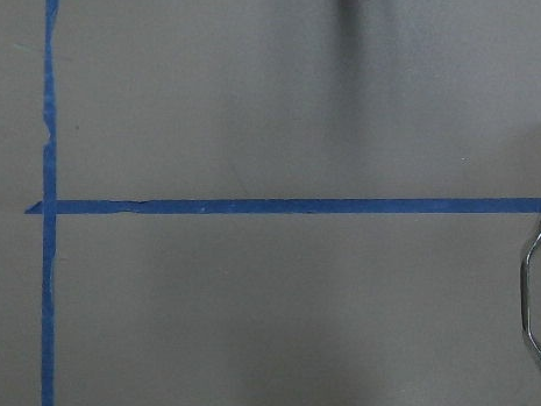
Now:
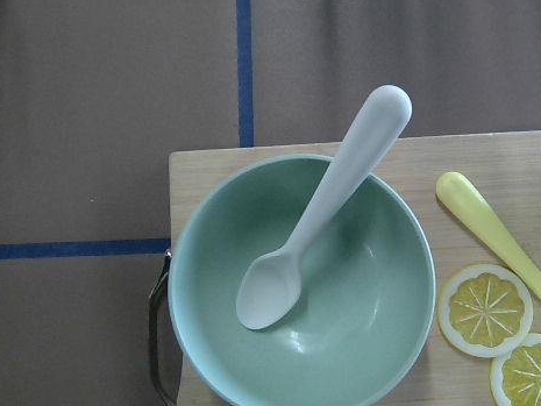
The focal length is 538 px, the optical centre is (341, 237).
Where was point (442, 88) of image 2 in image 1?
out of view
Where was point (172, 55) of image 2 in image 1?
out of view
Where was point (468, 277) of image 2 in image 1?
out of view
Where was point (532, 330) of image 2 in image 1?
out of view
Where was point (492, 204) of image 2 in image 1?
out of view
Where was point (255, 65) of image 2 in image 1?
out of view
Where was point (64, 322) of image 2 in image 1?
[435, 276]
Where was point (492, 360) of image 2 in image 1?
out of view
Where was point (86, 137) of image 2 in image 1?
[457, 96]
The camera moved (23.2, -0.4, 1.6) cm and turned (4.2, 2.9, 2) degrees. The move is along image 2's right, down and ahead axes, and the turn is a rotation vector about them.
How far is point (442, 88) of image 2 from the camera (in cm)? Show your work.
Same point in image 1: out of view, so can't triangulate
Depth ≈ 36.7 cm
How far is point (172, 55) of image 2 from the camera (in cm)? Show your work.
Same point in image 1: out of view, so can't triangulate
Depth ≈ 37.1 cm
